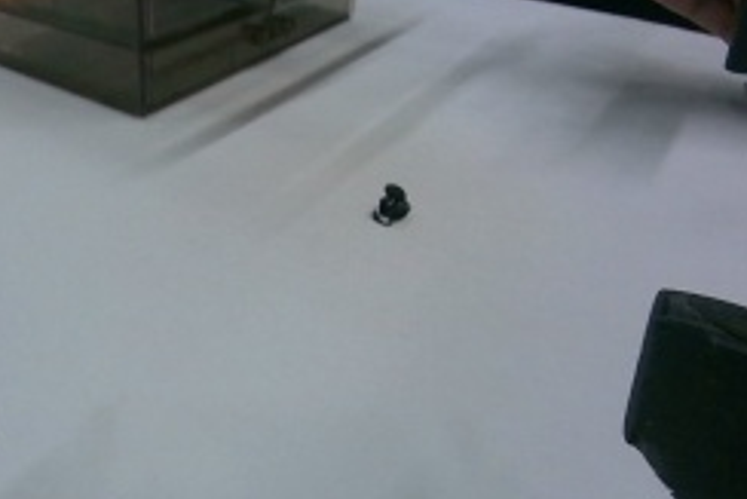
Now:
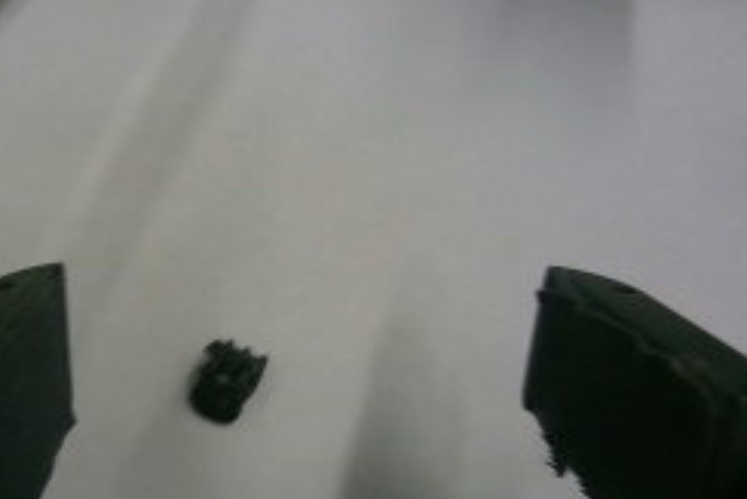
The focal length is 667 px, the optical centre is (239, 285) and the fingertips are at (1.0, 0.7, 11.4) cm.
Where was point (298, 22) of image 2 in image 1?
[463, 113]
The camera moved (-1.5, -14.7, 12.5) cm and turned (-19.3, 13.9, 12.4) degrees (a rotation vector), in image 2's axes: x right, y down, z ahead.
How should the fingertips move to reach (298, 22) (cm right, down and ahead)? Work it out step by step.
In image 1: (463, 113)
Lens distortion: small
Corrected for the turn = (463, 113) rotated by (19.3, -13.9, -12.4) degrees = (243, -179)
Parallax in y = -179 - 22 = -201 px
Pixels from centre = -179 - 285 = -464 px
Depth = (focal length * move down - pixels from centre * move ahead) / parallax = (667 * (-14.7) - (-464) * 12.5) / (-201) = (-9804.9 - (-5800)) / (-201) = -4004.9 / (-201) = 19.9 cm
Right of the camera = (x - centre x) * depth / focal length = (298 - 239) * 19.9 / 667 = 1.8 cm
Down from the camera = (y - centre y) * depth / focal length = (22 - 285) * 19.9 / 667 = -7.8 cm
From the fingertips = (right, down, depth) - fingertips = (1.8, -7.8, 19.9) - (1.0, 0.7, 11.4) = (0.8, -8.5, 8.5) cm
If I closed now, would that point be between the fingertips? no
